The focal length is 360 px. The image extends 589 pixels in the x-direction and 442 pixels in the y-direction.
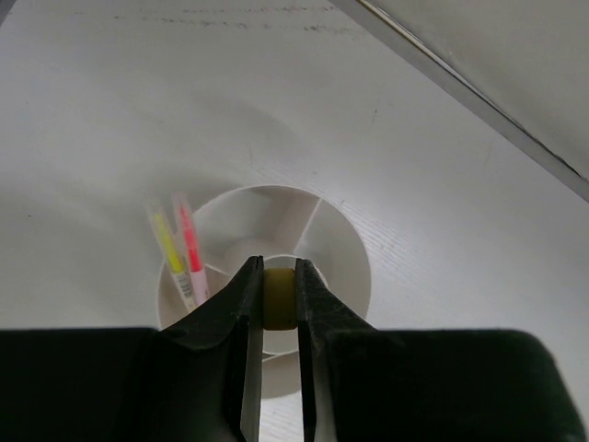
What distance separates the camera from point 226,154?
31.7 cm

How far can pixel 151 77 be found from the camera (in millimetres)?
295

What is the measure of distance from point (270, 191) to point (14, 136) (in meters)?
0.198

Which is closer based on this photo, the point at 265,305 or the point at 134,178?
the point at 265,305

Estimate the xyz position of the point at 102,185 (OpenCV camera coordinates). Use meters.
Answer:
(-0.158, -0.033, 0.290)

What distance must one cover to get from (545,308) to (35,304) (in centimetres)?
54.4

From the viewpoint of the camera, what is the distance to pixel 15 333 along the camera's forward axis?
0.035 metres

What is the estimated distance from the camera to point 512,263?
0.424 metres

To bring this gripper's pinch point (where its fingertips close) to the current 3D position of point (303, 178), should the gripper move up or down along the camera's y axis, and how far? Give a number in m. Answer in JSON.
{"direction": "up", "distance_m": 0.061}

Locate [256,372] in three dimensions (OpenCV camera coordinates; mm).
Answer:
(-12, 42, 103)

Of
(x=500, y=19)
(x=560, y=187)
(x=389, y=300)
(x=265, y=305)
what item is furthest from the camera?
(x=560, y=187)

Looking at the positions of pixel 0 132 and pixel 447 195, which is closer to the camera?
pixel 0 132

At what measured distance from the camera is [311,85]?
0.336m

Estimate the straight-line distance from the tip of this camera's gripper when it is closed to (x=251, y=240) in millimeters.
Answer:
168

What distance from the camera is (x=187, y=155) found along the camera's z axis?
0.308 m

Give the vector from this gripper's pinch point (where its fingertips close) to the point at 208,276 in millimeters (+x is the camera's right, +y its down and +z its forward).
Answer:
(-51, 16, 80)

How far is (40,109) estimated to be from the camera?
10.76 inches

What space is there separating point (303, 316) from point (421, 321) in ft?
1.122

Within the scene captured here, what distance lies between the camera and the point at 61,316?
0.288m

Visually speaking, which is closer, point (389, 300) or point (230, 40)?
point (230, 40)

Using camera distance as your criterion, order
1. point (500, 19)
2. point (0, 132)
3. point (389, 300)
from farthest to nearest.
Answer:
1. point (389, 300)
2. point (500, 19)
3. point (0, 132)

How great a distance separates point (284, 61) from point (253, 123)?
0.213 ft

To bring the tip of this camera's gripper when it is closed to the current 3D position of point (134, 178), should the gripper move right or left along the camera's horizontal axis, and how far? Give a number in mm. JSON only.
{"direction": "left", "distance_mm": 128}

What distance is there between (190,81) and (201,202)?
102 millimetres

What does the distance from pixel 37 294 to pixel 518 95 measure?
498 millimetres

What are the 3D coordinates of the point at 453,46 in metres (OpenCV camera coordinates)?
(0.161, -0.185, 0.367)

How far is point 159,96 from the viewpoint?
0.976ft
